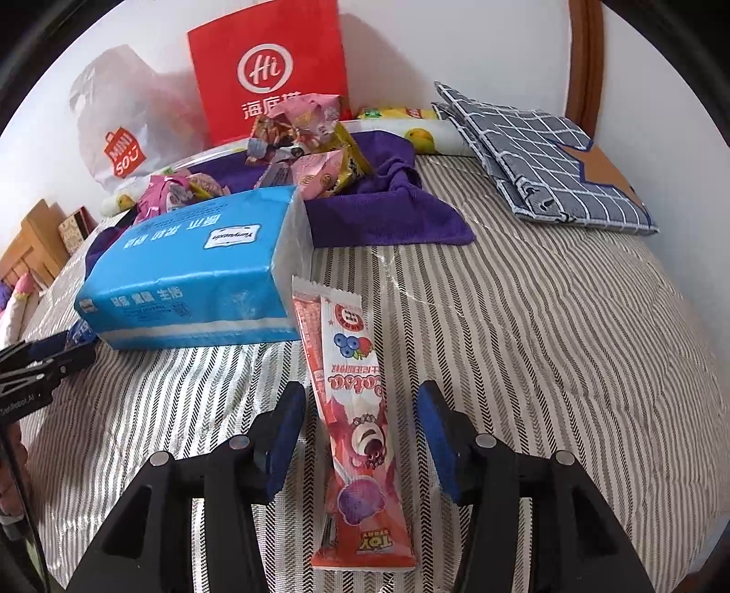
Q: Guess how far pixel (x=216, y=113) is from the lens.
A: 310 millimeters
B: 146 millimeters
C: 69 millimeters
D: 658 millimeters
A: A
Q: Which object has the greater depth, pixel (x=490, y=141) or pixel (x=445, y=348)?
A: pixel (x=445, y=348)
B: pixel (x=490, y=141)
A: B
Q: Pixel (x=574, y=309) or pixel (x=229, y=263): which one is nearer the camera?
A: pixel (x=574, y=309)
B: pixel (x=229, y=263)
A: B
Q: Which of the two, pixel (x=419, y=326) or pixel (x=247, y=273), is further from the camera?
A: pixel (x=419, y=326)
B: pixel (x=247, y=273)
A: A
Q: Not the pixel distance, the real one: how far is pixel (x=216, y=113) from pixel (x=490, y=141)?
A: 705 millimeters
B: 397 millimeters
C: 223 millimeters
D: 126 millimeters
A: B
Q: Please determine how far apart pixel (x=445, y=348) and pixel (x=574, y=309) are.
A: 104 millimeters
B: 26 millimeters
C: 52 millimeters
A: A
